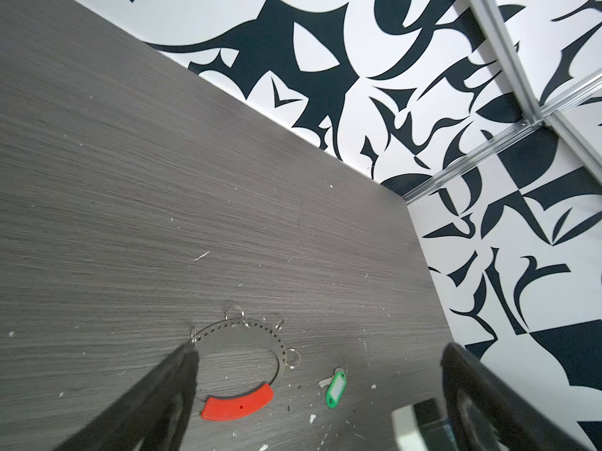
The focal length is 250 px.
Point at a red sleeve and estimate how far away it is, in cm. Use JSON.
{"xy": [237, 406], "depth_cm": 27.4}
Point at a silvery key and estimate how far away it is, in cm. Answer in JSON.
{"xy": [323, 382], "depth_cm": 35.8}
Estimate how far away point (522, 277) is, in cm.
65.8
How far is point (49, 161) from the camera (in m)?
0.262
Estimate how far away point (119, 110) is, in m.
0.337
